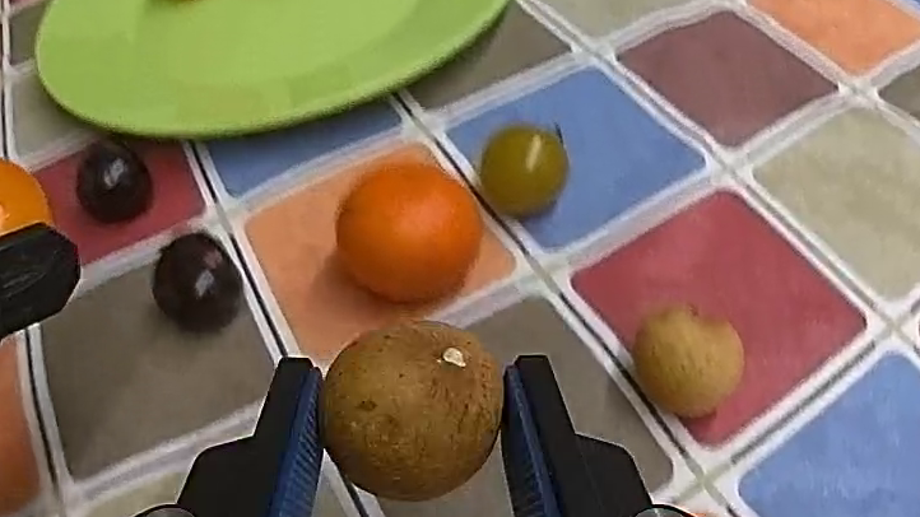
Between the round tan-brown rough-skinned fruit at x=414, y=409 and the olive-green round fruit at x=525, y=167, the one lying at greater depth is the olive-green round fruit.
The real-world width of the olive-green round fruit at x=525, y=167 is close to 28 mm.
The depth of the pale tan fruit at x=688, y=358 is 174 mm.
